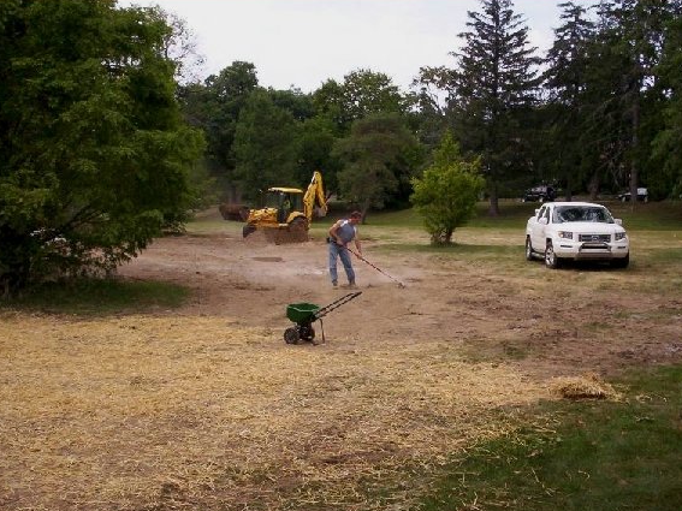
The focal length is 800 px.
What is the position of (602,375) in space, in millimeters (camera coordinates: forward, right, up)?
(8909, 2937, -1354)

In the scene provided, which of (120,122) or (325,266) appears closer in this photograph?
(120,122)

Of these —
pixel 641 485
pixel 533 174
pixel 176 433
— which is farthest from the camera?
pixel 533 174

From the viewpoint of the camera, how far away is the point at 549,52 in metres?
65.2

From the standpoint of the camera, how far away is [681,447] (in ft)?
20.2

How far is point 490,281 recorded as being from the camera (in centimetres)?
1886

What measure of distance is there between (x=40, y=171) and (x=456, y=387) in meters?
9.91

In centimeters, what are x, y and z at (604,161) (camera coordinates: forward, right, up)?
(6069, 2021, 720)

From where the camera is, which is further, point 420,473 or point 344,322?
point 344,322

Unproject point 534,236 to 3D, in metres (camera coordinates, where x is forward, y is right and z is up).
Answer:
(23.25, 5.68, 0.56)

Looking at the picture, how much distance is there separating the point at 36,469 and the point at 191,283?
13.3 meters

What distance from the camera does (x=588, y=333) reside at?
11.9 meters

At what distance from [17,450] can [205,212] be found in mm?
59001

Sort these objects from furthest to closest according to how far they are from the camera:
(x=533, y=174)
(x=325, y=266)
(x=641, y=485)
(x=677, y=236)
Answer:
(x=533, y=174) → (x=677, y=236) → (x=325, y=266) → (x=641, y=485)

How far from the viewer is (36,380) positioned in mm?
8926

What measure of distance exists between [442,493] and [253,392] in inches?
132

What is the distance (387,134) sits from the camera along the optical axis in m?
62.1

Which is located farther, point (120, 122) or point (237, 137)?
point (237, 137)

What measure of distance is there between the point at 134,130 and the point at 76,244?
8.52ft

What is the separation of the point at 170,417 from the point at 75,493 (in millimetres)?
1923

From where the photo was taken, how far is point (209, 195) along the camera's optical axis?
52754mm

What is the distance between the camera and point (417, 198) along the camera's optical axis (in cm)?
3032

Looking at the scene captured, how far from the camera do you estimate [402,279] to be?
19236 mm
